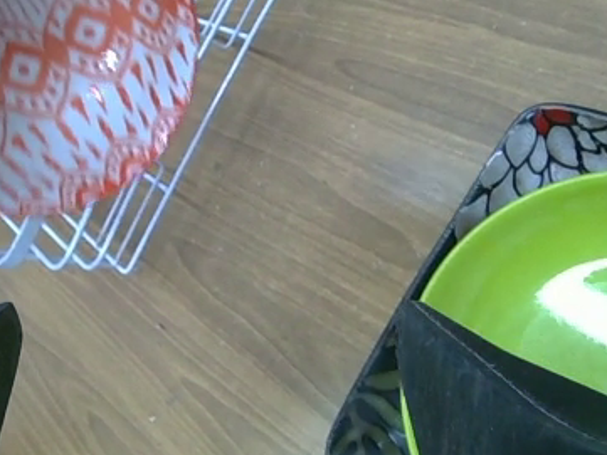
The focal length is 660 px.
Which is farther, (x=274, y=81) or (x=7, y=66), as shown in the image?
(x=274, y=81)

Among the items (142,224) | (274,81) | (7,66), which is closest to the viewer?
(7,66)

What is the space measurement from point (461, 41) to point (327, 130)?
88 mm

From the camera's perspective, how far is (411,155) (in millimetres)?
356

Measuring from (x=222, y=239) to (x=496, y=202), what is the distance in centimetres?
18.1

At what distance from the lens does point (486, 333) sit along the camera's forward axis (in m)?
0.259

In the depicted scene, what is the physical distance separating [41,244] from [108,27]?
33.3cm

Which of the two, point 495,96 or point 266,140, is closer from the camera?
point 495,96

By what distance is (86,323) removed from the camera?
47.1 centimetres

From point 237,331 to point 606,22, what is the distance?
0.808 feet

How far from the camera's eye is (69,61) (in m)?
0.250

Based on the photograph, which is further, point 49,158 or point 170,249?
point 170,249

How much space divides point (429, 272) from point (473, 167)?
6.6cm

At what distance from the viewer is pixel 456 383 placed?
0.362ft

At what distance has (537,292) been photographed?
0.253 metres

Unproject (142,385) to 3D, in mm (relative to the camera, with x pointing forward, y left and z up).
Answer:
(423, 106, -103)

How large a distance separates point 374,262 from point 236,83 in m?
0.173

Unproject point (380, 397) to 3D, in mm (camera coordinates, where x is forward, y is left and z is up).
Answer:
(304, -34, -77)

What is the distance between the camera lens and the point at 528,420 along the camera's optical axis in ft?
0.280

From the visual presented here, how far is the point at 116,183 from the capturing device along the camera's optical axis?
0.803 feet

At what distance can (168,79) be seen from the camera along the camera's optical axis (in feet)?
0.814

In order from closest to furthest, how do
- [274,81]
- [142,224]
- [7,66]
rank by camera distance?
[7,66] → [274,81] → [142,224]

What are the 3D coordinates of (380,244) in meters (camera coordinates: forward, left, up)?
(0.351, -0.039, -0.009)
